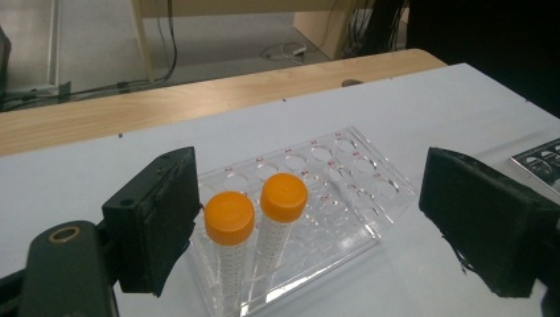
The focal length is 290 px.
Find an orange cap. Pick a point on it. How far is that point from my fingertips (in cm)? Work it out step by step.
Where the fingertips would meet: pixel (305, 163), depth ≈ 11.2 cm
Orange cap: pixel (227, 209), depth ≈ 11.9 cm
Forward = object depth - fingertip depth = 11.9 - 11.2 = 0.7 cm
Right of the fingertips ≈ -3.1 cm
Down from the fingertips ≈ 1.9 cm
Distance = √(forward² + right² + down²) = √(0.7² + (-3.1)² + 1.9²) = 3.7 cm
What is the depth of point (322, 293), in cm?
22.0
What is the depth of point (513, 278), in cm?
6.8
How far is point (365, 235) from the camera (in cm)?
25.3
